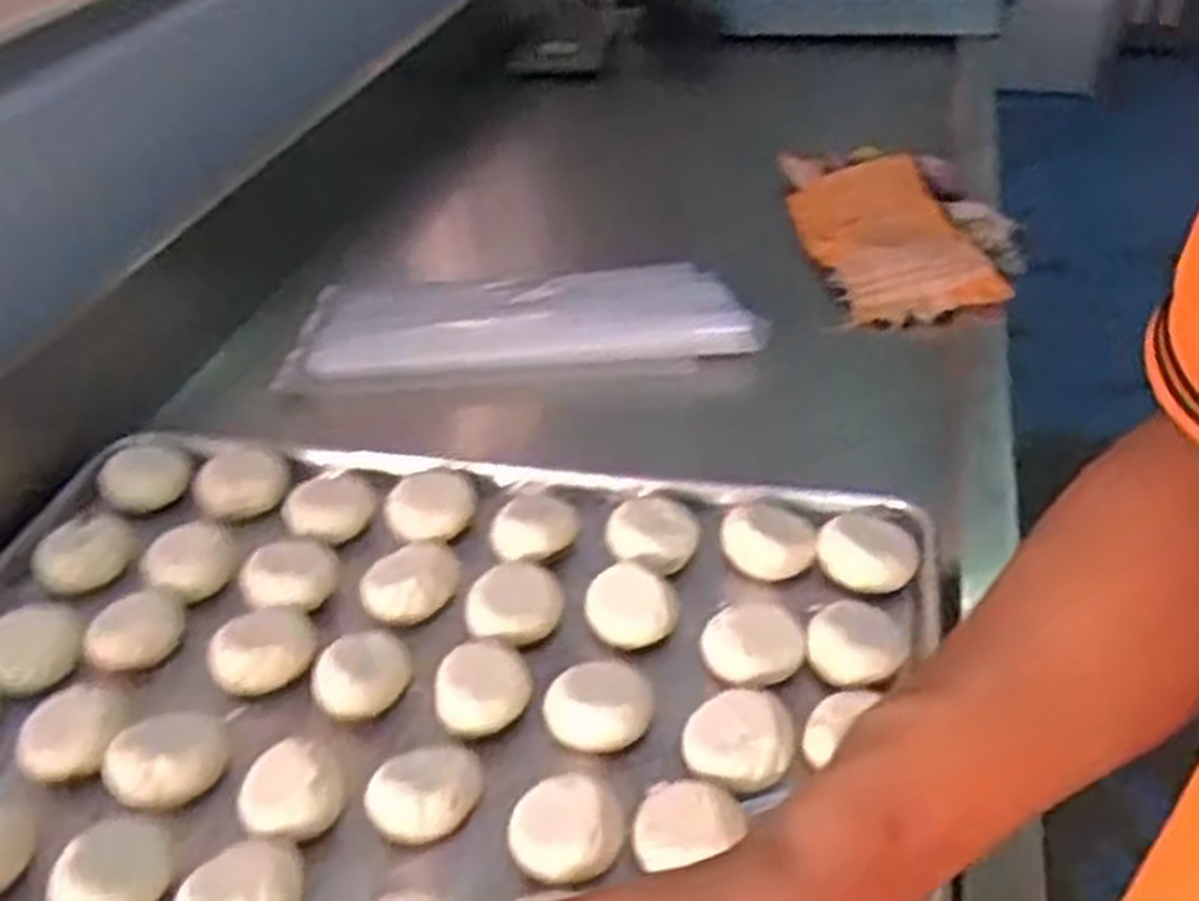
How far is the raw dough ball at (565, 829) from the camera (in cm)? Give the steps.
Edge pixels: (507, 829), (625, 829)
Physical size ≈ 5.8 cm
Size in the image = 625 − 507 = 118 px
Focal length ≈ 1150 px
Depth = focal length × physical size ÷ size in the image = 1150 × 5.8 ÷ 118 = 56.5 cm
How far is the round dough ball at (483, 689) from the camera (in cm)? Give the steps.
Edge pixels: (482, 640), (482, 737)
Physical size ≈ 5.5 cm
Size in the image = 737 − 640 = 97 px
Depth = focal length × physical size ÷ size in the image = 1150 × 5.5 ÷ 97 = 65.2 cm
